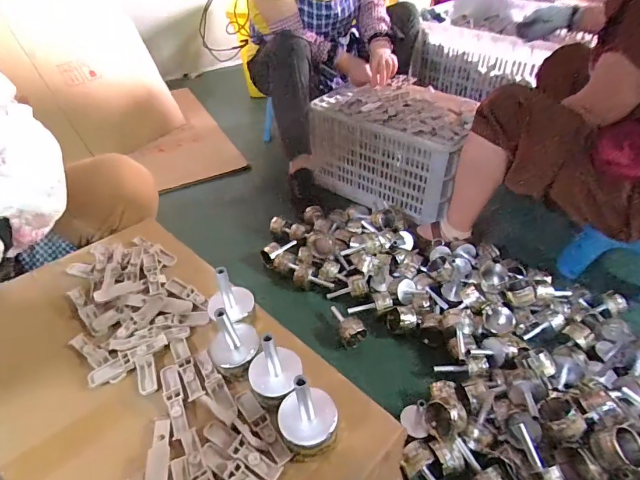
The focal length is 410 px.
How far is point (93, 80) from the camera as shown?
1.60m

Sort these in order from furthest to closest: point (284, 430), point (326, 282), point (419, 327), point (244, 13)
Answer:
point (244, 13)
point (326, 282)
point (419, 327)
point (284, 430)

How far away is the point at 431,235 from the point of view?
121.2 centimetres

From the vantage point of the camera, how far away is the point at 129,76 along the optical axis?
1692 millimetres

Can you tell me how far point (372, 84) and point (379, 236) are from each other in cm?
55.9

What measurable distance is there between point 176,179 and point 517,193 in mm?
1109

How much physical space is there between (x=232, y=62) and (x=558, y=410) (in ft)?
7.33

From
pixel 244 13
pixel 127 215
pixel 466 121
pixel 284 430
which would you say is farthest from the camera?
pixel 244 13

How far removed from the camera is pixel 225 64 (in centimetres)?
234.9

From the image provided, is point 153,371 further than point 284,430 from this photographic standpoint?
Yes

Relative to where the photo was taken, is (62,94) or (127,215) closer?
(127,215)

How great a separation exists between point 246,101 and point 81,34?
2.803ft

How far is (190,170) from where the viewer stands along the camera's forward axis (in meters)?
1.49

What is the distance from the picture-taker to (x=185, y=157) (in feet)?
5.22

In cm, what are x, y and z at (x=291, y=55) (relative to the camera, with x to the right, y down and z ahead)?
(-8.7, -56.9, 124.9)

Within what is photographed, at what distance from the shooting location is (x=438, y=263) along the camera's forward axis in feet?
3.50

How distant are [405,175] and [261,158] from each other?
127.9 centimetres

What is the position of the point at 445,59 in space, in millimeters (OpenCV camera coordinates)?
(539, -774, 1741)

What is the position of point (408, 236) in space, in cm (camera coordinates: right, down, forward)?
(25.2, -0.9, 115.8)

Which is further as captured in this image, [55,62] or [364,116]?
[55,62]

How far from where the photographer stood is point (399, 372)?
0.90m

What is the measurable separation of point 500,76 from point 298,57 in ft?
2.84

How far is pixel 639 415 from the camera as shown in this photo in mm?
677
